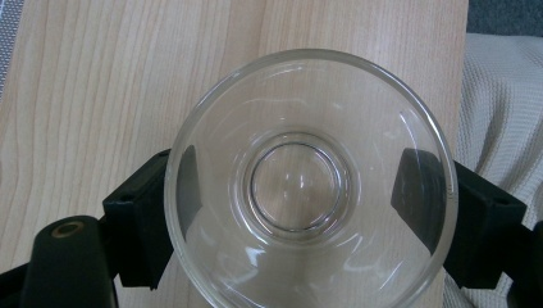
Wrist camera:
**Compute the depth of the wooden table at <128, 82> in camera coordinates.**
16.7 cm

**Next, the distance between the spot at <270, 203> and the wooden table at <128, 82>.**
11.2 cm

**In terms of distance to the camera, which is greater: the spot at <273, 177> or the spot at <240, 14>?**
The spot at <240, 14>

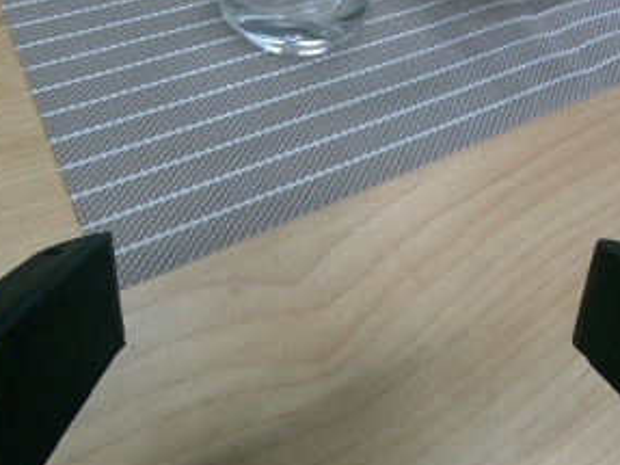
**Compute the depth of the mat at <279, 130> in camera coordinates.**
17.7 cm

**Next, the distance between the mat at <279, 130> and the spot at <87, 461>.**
12.3 cm

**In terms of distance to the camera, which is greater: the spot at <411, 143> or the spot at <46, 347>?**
The spot at <411, 143>

